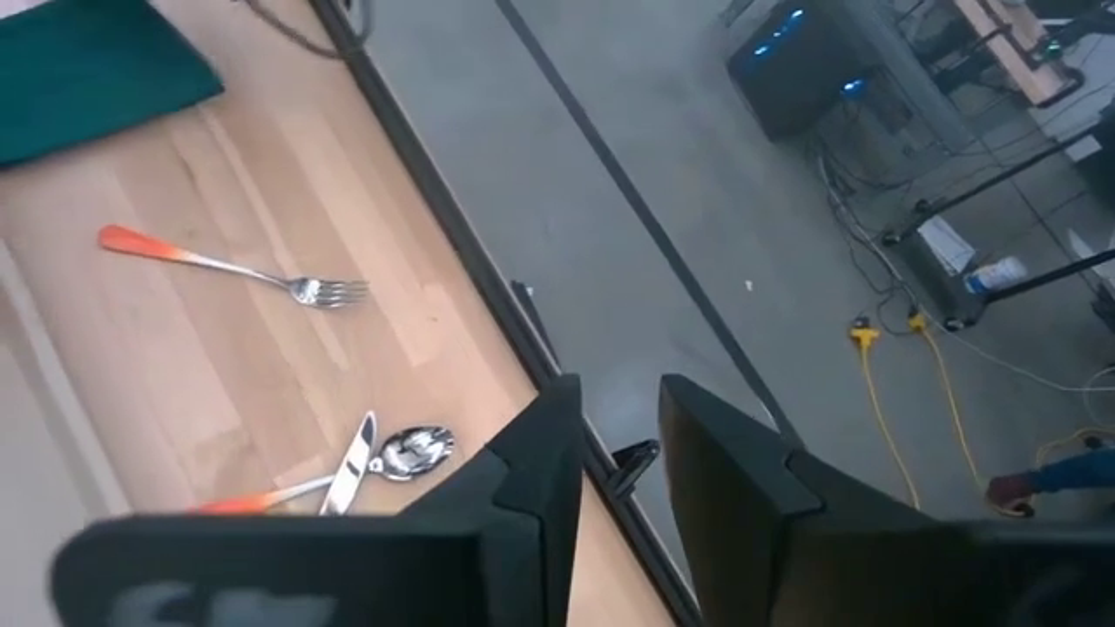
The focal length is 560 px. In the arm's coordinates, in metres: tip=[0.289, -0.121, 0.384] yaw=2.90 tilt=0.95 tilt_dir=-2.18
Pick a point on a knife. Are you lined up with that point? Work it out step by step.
Knife: pixel (358, 458)
Where the gripper would land if lowered straight down: (326, 562)
Error right in the picture ~ 0.009 m
Error up in the picture ~ 0.077 m
Picture right, in the arm's axes = (cos(yaw), sin(yaw)) = (cos(2.90), sin(2.90)) = (-0.971, 0.239)
Picture up, in the arm's axes = (-sin(yaw), cos(yaw)) = (-0.239, -0.971)
Move = error right * picture right + error up * picture up = 0.009 * (-0.971, 0.239) + 0.077 * (-0.239, -0.971) = (-0.027, -0.073) m
Goal = tip + move = (0.289, -0.121) + (-0.027, -0.073) = (0.262, -0.194) m
Distance to move = sqrt((-0.027)**2 + (-0.073)**2) = 0.078 m
Lined up (within 0.02 m)? 0.078 >= 0.02, so no
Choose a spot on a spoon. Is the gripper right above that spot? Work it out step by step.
Spoon: pixel (415, 450)
Where the gripper would land if lowered straight down: (326, 562)
Error right in the picture ~ 0.052 m
Error up in the picture ~ 0.087 m
Picture right, in the arm's axes = (cos(yaw), sin(yaw)) = (cos(2.90), sin(2.90)) = (-0.971, 0.239)
Picture up, in the arm's axes = (-sin(yaw), cos(yaw)) = (-0.239, -0.971)
Move = error right * picture right + error up * picture up = 0.052 * (-0.971, 0.239) + 0.087 * (-0.239, -0.971) = (-0.071, -0.072) m
Goal = tip + move = (0.289, -0.121) + (-0.071, -0.072) = (0.218, -0.193) m
Distance to move = sqrt((-0.071)**2 + (-0.072)**2) = 0.101 m
Lined up (within 0.02 m)? 0.101 >= 0.02, so no
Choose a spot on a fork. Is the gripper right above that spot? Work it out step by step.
Fork: pixel (319, 293)
Where the gripper would land if lowered straight down: (326, 562)
Error right in the picture ~ -0.048 m
Error up in the picture ~ 0.217 m
Picture right, in the arm's axes = (cos(yaw), sin(yaw)) = (cos(2.90), sin(2.90)) = (-0.971, 0.239)
Picture up, in the arm's axes = (-sin(yaw), cos(yaw)) = (-0.239, -0.971)
Move = error right * picture right + error up * picture up = -0.048 * (-0.971, 0.239) + 0.217 * (-0.239, -0.971) = (-0.005, -0.222) m
Goal = tip + move = (0.289, -0.121) + (-0.005, -0.222) = (0.284, -0.343) m
Distance to move = sqrt((-0.005)**2 + (-0.222)**2) = 0.222 m
Lined up (within 0.02 m)? 0.222 >= 0.02, so no
